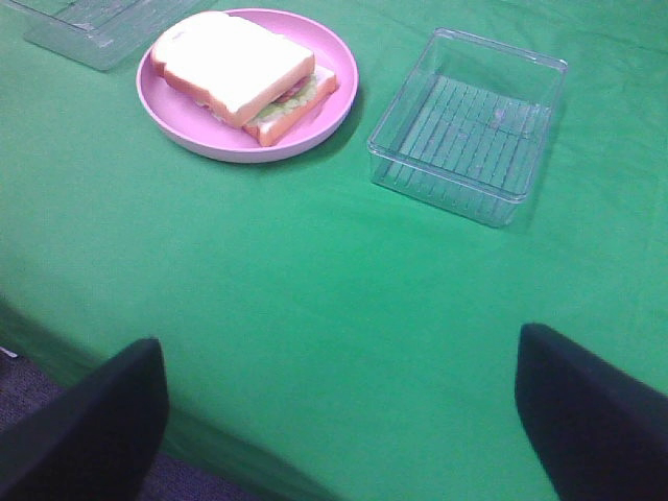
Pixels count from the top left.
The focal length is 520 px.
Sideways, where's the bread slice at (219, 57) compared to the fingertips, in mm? left 99 millimetres
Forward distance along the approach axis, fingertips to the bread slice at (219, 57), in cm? around 42.5 centimetres
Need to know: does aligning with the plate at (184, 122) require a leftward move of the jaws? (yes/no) yes
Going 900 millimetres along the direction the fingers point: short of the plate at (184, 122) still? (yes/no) no
